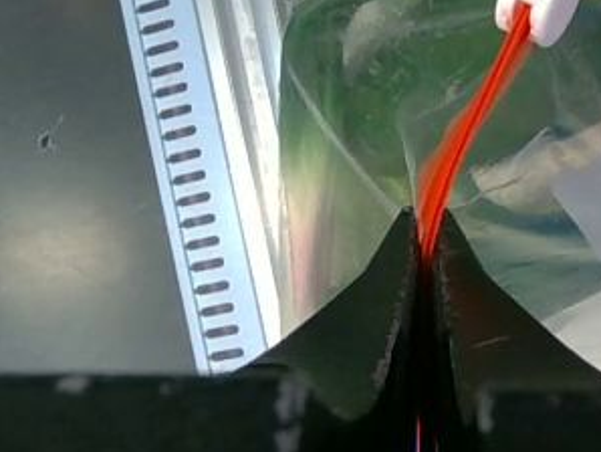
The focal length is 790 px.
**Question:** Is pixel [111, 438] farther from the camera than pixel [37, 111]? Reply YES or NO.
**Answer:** NO

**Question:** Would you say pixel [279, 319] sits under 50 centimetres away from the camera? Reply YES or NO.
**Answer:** YES

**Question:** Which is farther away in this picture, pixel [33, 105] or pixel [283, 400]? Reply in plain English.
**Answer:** Farther: pixel [33, 105]

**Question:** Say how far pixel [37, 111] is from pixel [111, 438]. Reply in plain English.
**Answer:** Straight line: 42.4 centimetres.

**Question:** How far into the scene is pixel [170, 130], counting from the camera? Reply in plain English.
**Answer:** Estimated at 41.0 centimetres.

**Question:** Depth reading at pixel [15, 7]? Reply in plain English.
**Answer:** About 43.8 centimetres.

